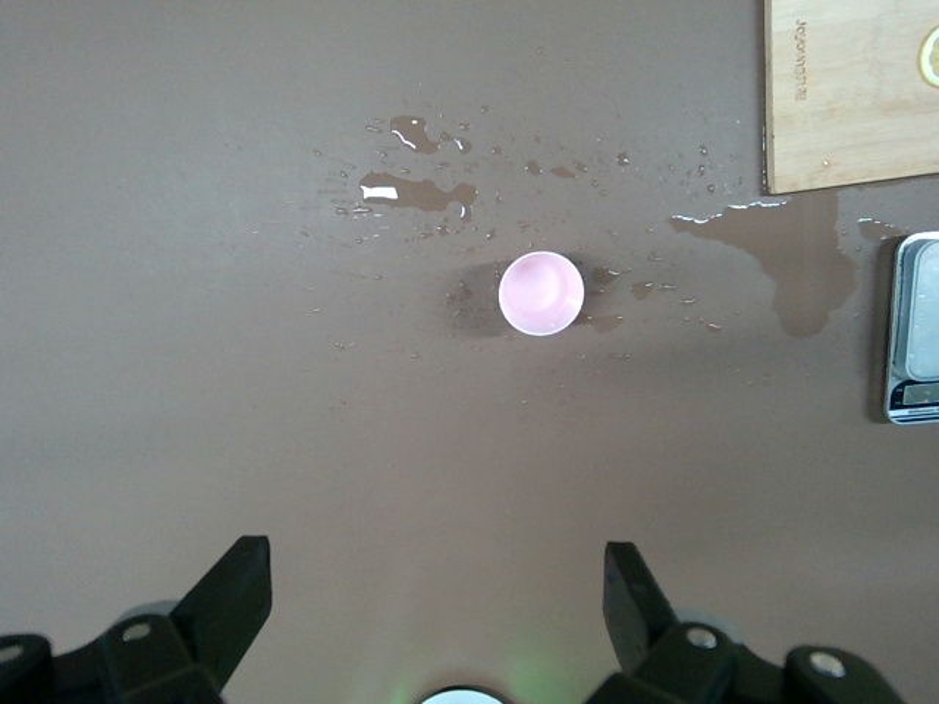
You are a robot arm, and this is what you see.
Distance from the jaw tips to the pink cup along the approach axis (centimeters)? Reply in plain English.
Roughly 40.6 centimetres.
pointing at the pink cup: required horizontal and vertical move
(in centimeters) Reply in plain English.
7.5 centimetres to the right and 9.3 centimetres up to line up with the pink cup.
